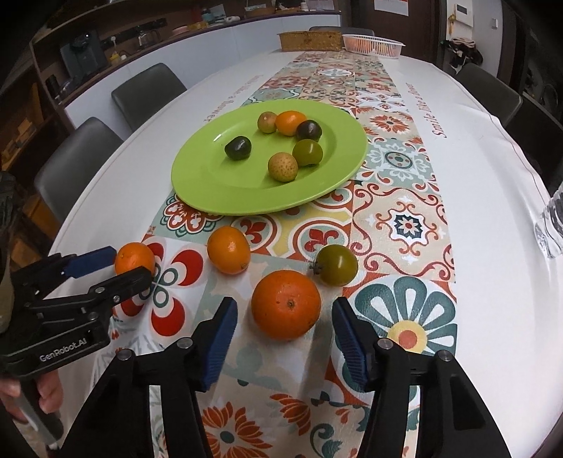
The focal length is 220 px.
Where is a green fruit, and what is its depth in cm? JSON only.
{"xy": [308, 152], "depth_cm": 18.1}
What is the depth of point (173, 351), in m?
0.068
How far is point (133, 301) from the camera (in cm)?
15.5
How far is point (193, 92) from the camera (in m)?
0.459
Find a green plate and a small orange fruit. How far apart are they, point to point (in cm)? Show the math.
Green plate: at (214, 183), depth ≈ 19.8 cm
Small orange fruit: at (227, 243), depth ≈ 14.0 cm
Offset in the image plane ≈ 6.6 cm
Depth offset = 19.8 − 14.0 = 5.8 cm
Total distance = √(offset in the image plane² + depth offset²) = √(6.6² + 5.8²) = 8.8 cm
